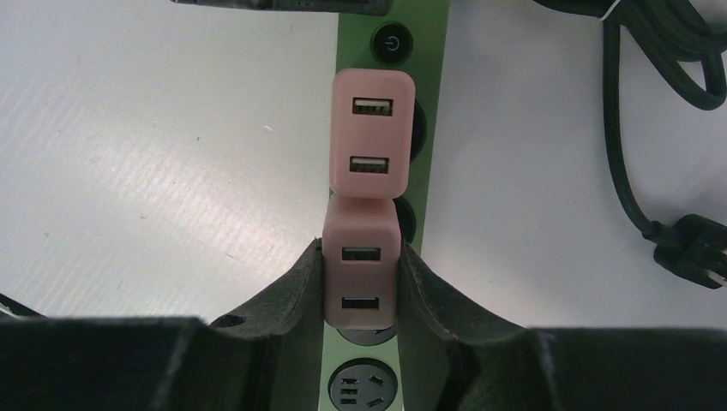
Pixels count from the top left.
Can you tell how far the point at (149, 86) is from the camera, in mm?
176 millimeters
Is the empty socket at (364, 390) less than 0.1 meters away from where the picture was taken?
No
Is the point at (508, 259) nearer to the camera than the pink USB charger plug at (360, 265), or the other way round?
The pink USB charger plug at (360, 265)
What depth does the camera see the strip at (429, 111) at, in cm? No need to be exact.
16 centimeters
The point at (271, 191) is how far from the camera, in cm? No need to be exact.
19 centimeters
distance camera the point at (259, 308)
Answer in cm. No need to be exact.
8 centimeters
